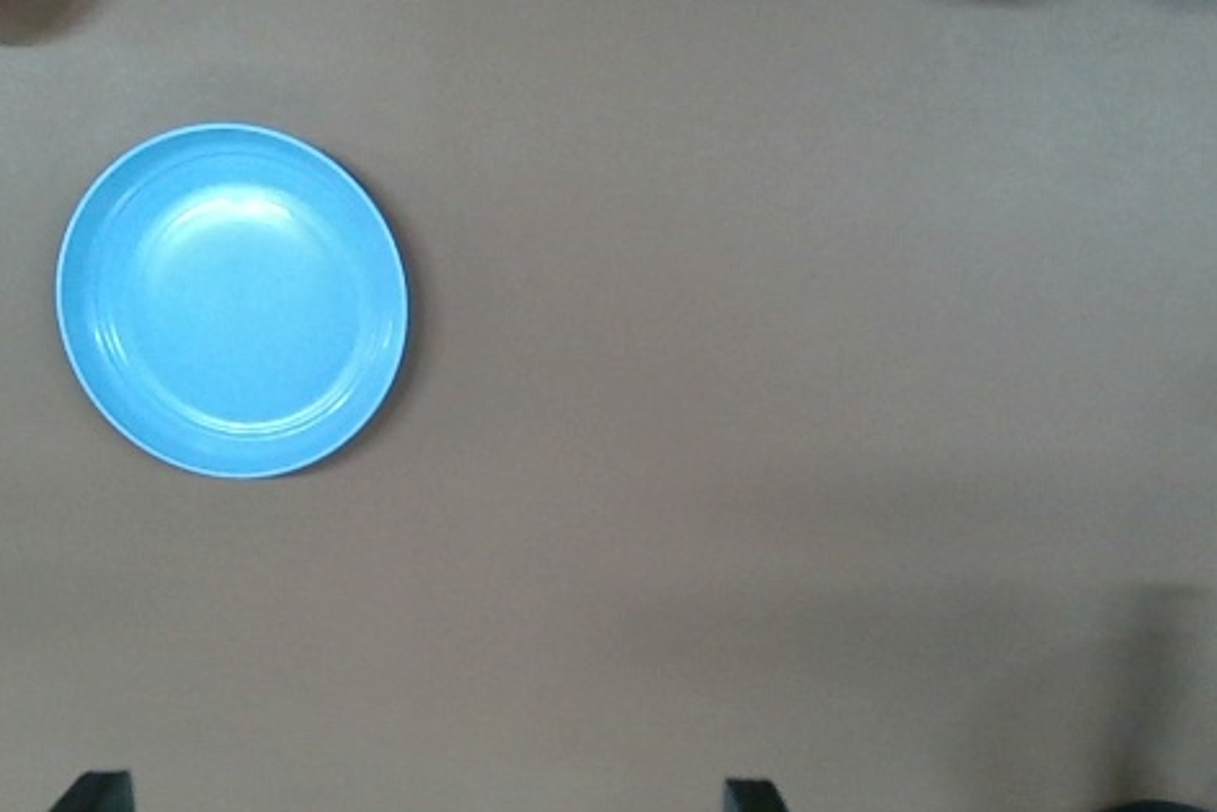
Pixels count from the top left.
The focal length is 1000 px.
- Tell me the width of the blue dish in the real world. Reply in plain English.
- The width across the blue dish works out to 19.8 centimeters.
